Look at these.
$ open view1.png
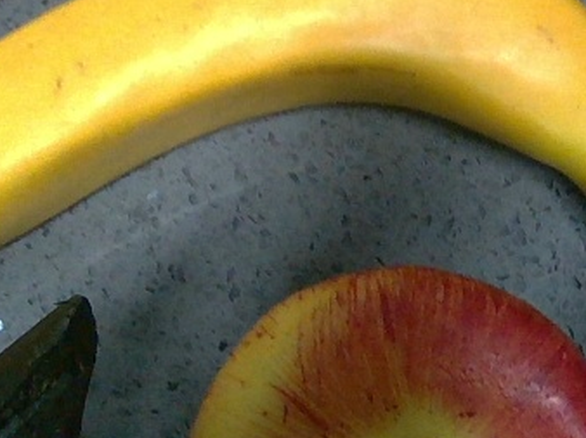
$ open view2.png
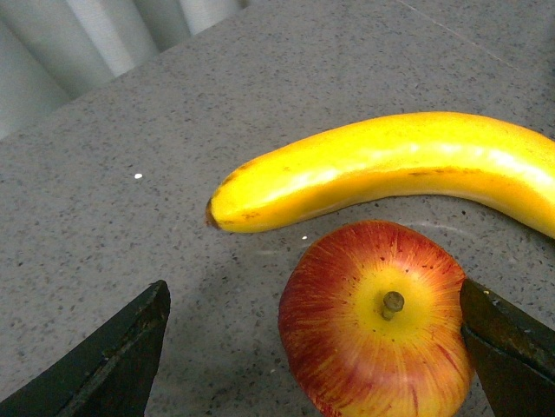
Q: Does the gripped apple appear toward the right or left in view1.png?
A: right
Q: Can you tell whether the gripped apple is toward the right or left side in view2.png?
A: right
